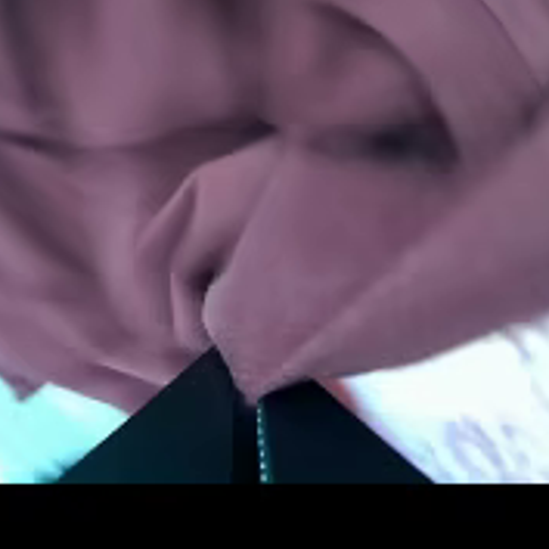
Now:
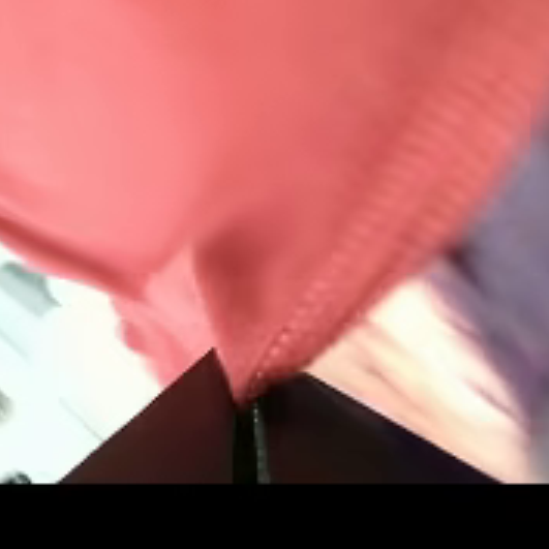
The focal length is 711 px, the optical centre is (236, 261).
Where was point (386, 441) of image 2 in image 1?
on the gripper
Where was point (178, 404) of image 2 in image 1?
on the gripper
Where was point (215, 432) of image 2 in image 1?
on the gripper
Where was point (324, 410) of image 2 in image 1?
on the gripper
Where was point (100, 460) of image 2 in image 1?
on the gripper
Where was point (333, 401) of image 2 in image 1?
on the gripper
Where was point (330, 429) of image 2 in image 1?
on the gripper
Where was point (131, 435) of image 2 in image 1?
on the gripper
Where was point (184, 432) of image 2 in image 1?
on the gripper
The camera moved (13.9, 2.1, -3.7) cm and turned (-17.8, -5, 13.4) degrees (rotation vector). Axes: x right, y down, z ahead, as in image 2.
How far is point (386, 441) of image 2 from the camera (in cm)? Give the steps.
In image 1: it moves with the camera, so can't triangulate
Depth by eye ~ 11.2 cm
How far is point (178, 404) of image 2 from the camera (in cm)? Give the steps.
In image 1: it moves with the camera, so can't triangulate
Depth by eye ~ 12.2 cm
